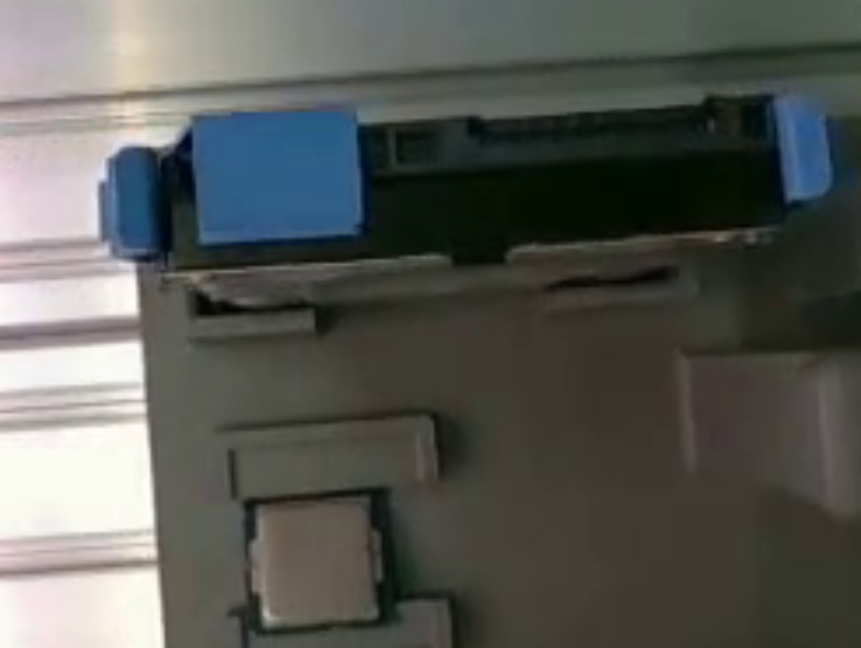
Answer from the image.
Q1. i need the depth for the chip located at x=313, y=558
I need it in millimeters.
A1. about 358 mm

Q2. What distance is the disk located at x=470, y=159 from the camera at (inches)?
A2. about 8.8 in

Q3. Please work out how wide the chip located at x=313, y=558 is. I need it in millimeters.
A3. about 33 mm

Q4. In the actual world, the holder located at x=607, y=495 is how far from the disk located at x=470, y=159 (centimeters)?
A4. about 16.9 cm

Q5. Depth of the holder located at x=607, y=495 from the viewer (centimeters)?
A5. about 37.0 cm

